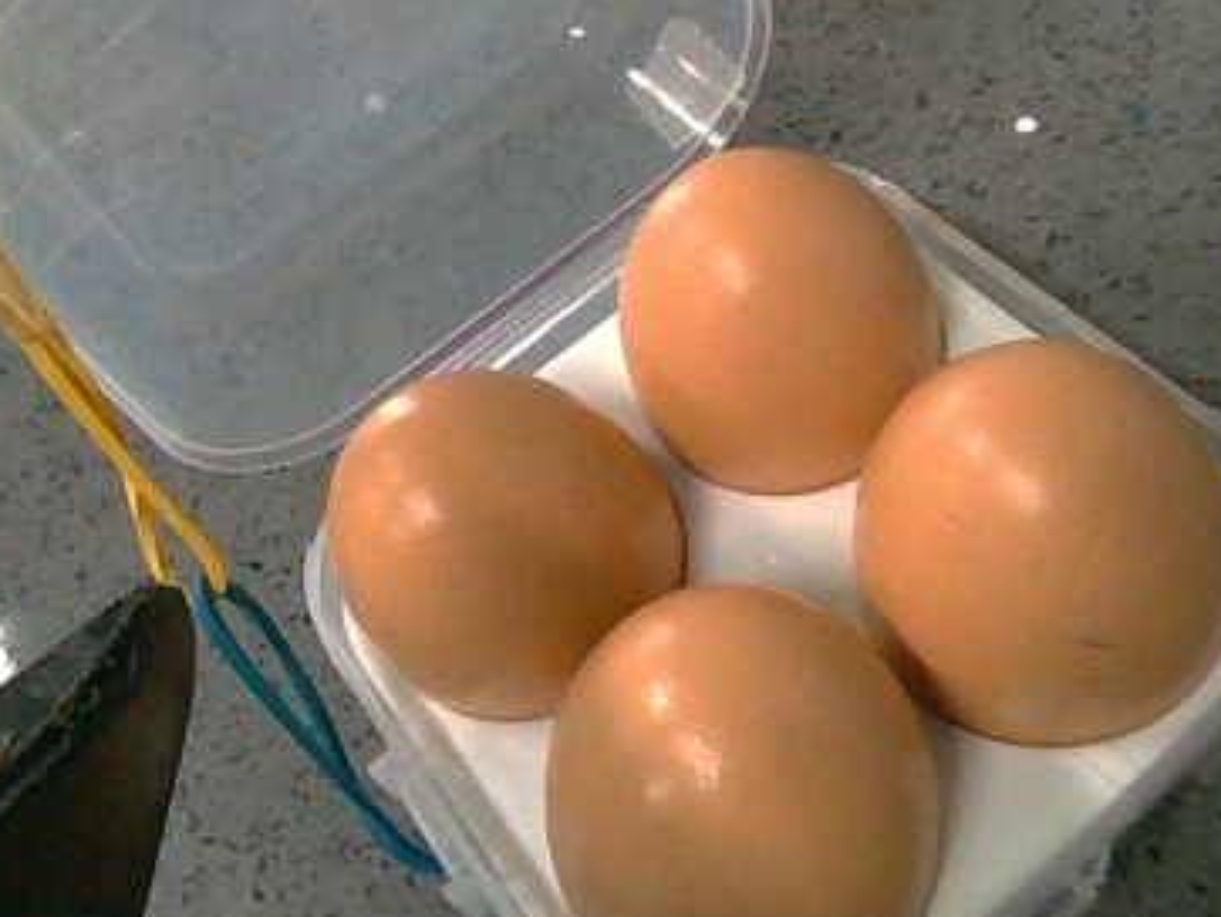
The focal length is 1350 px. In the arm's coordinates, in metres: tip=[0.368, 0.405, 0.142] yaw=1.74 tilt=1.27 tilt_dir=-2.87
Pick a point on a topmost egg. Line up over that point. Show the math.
Topmost egg: at (784, 321)
Spot straight below the gripper: (828, 869)
Offset right in the image ≈ 0.000 m
Offset up in the image ≈ 0.073 m
Image right, in the arm's axes = (cos(yaw), sin(yaw)) = (cos(1.74), sin(1.74)) = (-0.168, 0.986)
Image up, in the arm's axes = (-sin(yaw), cos(yaw)) = (-0.986, -0.168)
Move = offset right × image right + offset up × image up = 0.000 × (-0.168, 0.986) + 0.073 × (-0.986, -0.168) = (-0.072, -0.012) m
Goal = tip + move = (0.368, 0.405) + (-0.072, -0.012) = (0.296, 0.393) m
Distance to move = √((-0.072)² + (-0.012)²) = 0.073 m
Lined up before moving (within 0.02 m)? 0.073 ≥ 0.02, so no
